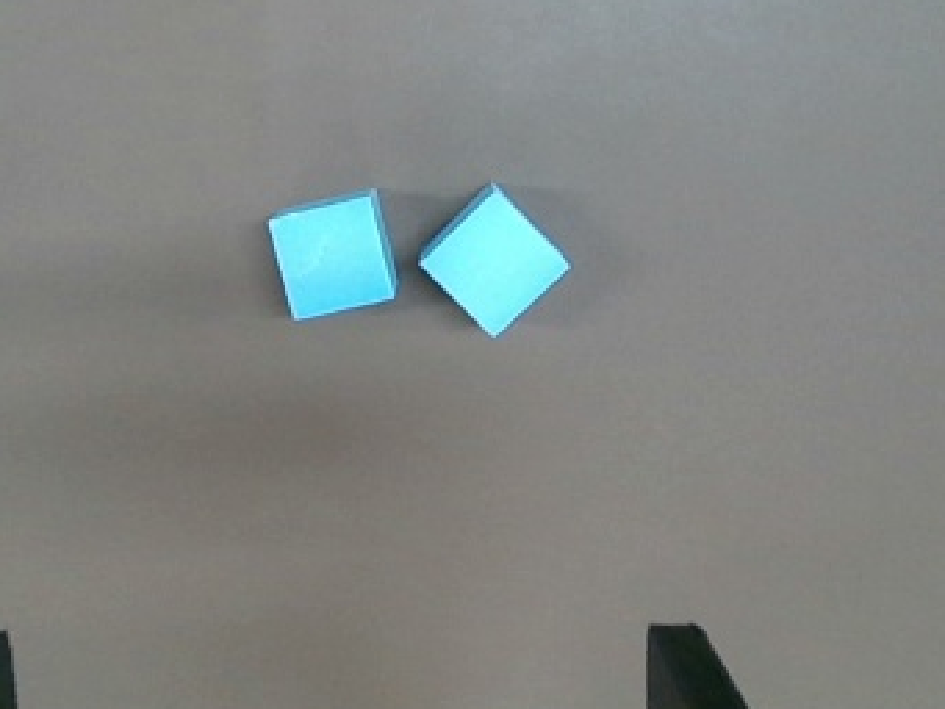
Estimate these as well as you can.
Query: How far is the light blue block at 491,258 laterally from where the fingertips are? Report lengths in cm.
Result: Close to 6.5 centimeters right.
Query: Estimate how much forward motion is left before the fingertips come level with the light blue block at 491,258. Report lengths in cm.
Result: Approximately 44.5 centimeters.
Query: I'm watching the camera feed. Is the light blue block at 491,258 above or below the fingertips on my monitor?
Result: In the picture, the light blue block at 491,258 is above the fingertips.
